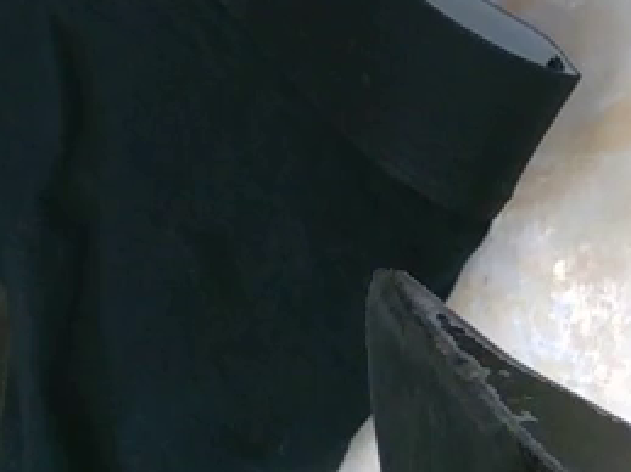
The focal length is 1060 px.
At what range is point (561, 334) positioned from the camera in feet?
0.719

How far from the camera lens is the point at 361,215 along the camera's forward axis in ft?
0.737

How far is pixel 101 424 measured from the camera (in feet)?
0.862

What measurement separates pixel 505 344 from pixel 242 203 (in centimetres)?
6.3

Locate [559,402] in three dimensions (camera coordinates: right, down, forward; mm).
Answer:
(22, 15, 101)

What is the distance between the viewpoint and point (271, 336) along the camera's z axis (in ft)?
0.783

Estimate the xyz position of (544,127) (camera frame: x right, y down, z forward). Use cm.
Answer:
(4.4, -2.1, 20.7)

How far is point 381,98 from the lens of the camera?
0.214 m

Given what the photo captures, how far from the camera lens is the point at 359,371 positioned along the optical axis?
0.766 ft

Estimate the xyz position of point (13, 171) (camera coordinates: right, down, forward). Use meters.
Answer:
(-0.076, -0.016, 0.257)

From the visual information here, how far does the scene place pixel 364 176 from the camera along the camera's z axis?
0.222m

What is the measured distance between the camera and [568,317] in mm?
217

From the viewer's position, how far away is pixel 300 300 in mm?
234
